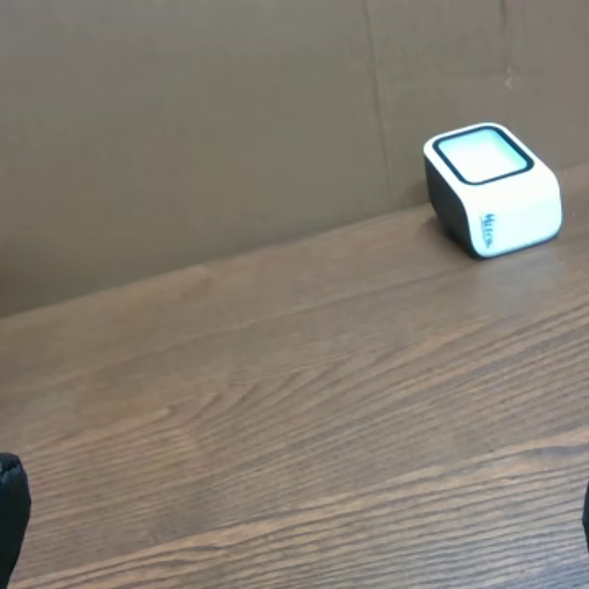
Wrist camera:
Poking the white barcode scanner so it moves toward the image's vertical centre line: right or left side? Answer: right
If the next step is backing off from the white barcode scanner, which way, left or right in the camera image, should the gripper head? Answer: left
